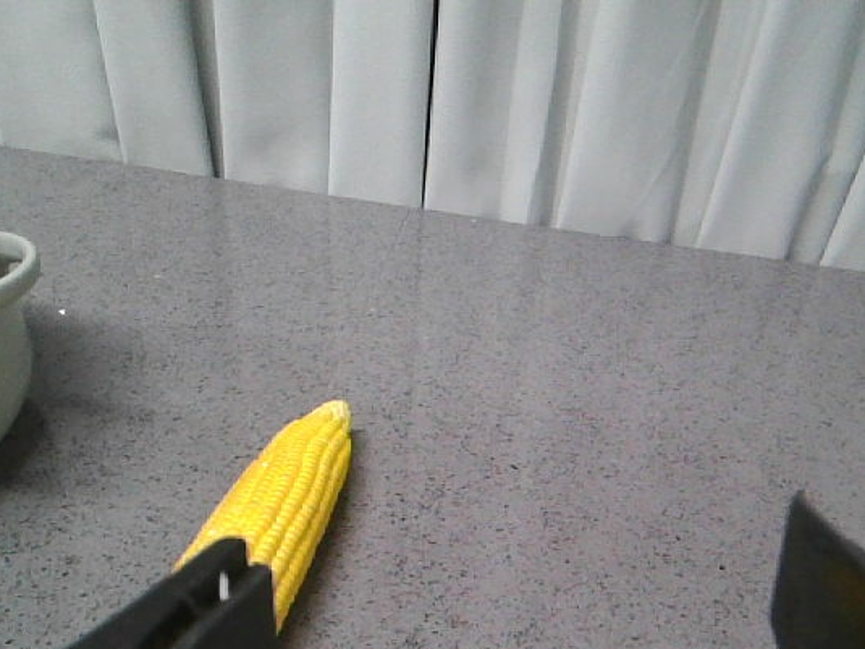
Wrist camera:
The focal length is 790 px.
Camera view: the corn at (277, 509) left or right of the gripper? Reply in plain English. To line up with the corn at (277, 509), the gripper must shift left.
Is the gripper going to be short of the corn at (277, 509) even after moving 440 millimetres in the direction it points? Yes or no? No
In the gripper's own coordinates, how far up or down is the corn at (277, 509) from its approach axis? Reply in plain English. The gripper's vertical error to the corn at (277, 509), expressed in its own frame, is 112 millimetres down.
